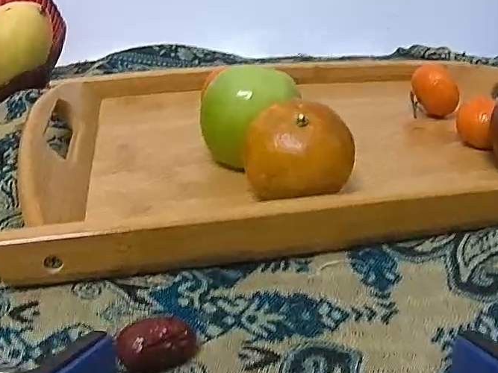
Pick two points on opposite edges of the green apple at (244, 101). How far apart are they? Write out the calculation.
Actual span ≈ 5.7 cm
Endpoints: (208, 148), (271, 67)
Span in pixels = sqrt((271 - 208)^2 + (148 - 67)^2) = 103 px
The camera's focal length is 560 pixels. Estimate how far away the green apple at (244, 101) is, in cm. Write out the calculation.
Distance = focal length * actual span / span in pixels = 560 * 5.7 / 103 = 31.0 cm
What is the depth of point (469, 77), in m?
0.48
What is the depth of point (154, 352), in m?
0.19
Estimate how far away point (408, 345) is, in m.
0.21
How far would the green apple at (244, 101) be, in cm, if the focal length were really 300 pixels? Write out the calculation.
Distance = focal length * actual span / span in pixels = 300 * 5.7 / 103 = 16.6 cm
